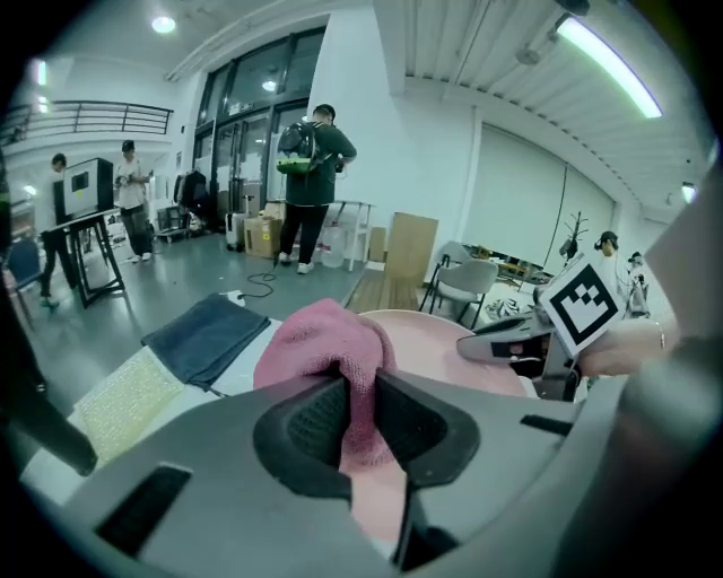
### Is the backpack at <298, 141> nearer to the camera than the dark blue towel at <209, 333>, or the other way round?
dark blue towel

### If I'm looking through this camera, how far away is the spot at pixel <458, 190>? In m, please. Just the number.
1.98

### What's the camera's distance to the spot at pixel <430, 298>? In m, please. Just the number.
2.11

